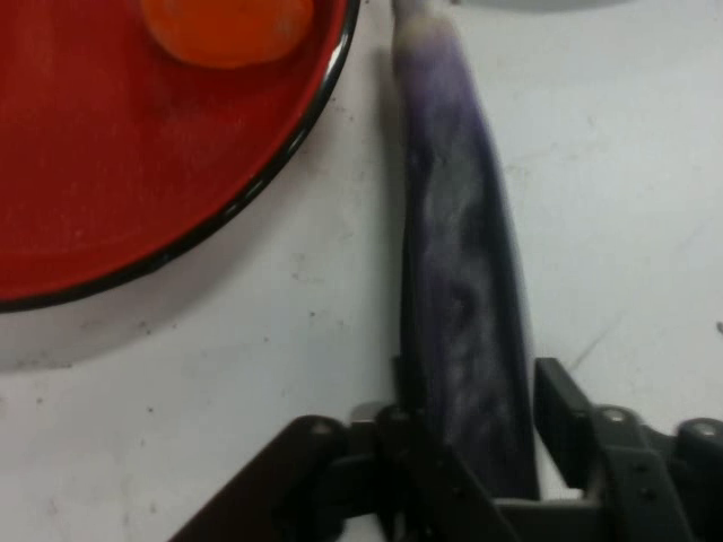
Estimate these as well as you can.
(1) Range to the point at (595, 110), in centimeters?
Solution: 24.7
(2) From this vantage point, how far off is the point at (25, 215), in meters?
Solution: 0.261
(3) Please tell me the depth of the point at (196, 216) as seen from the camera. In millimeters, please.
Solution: 218
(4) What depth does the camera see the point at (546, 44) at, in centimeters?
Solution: 25.6
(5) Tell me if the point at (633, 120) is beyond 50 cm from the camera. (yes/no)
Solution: No
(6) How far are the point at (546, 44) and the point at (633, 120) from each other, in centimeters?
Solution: 4.3
